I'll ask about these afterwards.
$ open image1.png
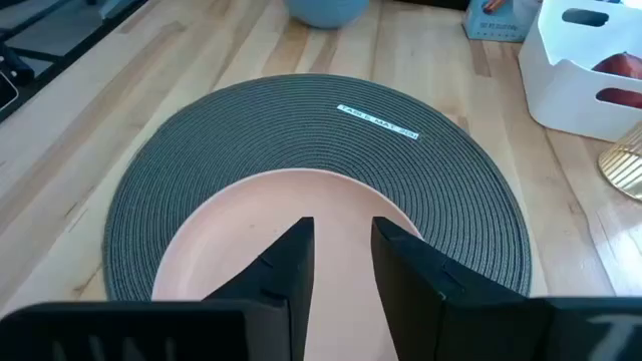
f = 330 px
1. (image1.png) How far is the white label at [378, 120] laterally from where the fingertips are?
Maybe 5.4 centimeters to the right.
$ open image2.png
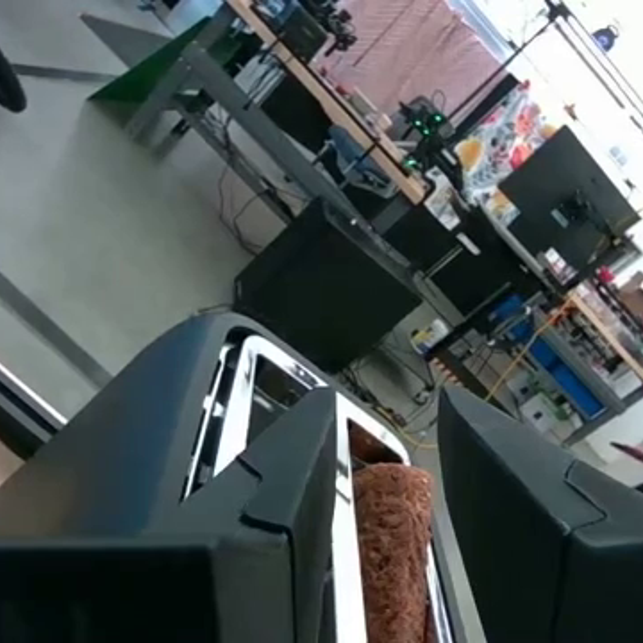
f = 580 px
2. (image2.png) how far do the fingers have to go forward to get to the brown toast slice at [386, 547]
6.0 centimeters from the fingertips.
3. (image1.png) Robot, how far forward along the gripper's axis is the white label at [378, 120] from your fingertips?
About 27.8 centimeters, forward only.
